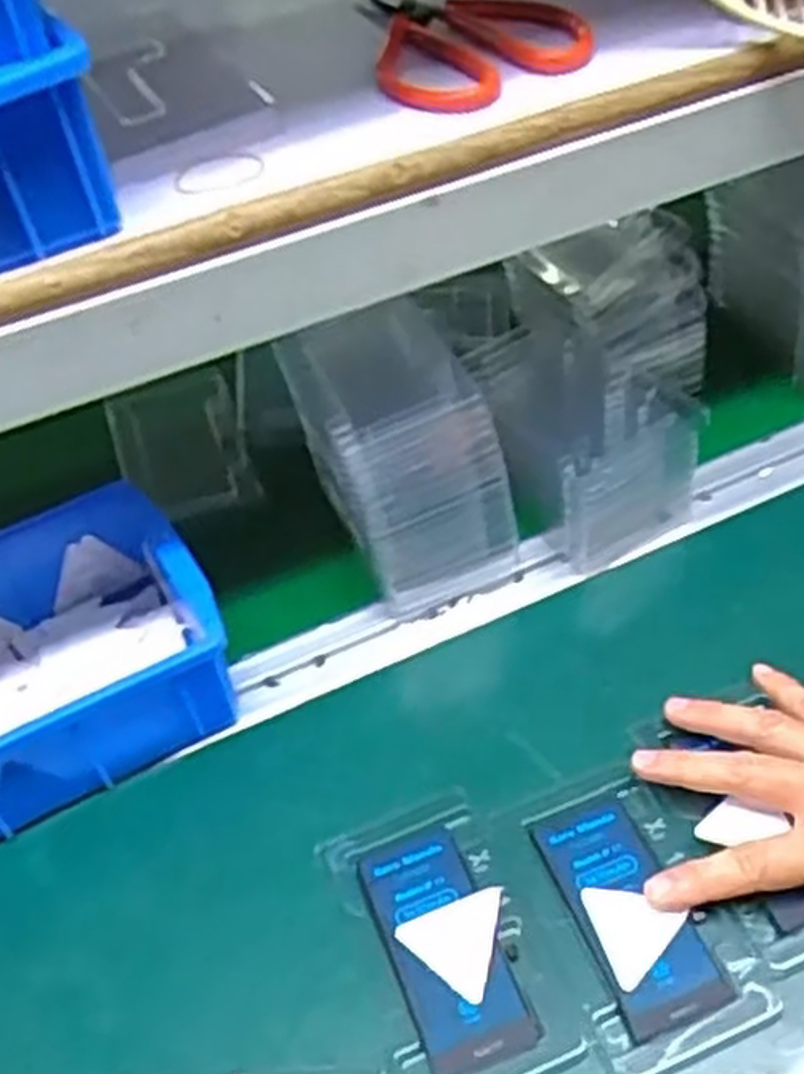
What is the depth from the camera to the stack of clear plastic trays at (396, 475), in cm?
54.7
